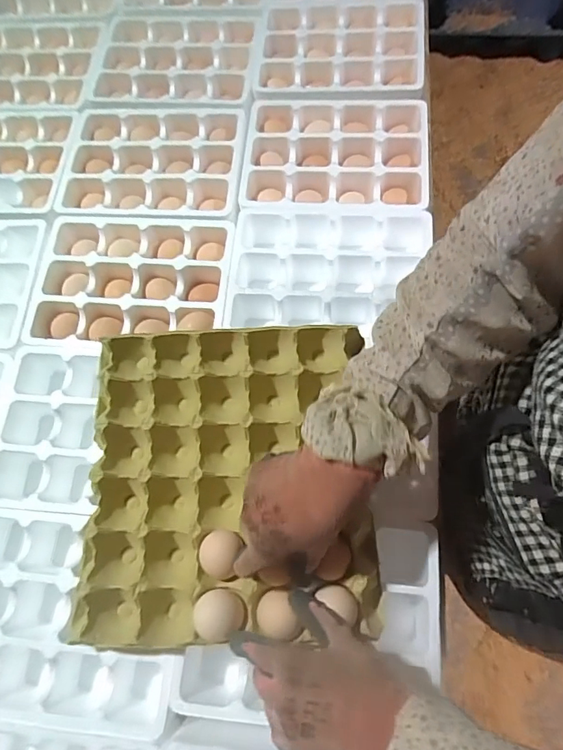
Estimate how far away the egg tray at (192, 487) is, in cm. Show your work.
Endpoints: (203, 331), (203, 643)
True span ≈ 30.9 cm
Apparent span = 643 − 331 = 312 px
Focal length ≈ 470 px
Distance = focal length × true span ÷ apparent span = 470 × 30.9 ÷ 312 = 46.5 cm
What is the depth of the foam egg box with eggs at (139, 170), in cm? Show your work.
Endpoints: (70, 160), (240, 165)
True span ≈ 23.9 cm
Apparent span = √((240 − 70)² + (165 − 160)²) = 170 px
Distance = focal length × true span ÷ apparent span = 470 × 23.9 ÷ 170 = 66.1 cm
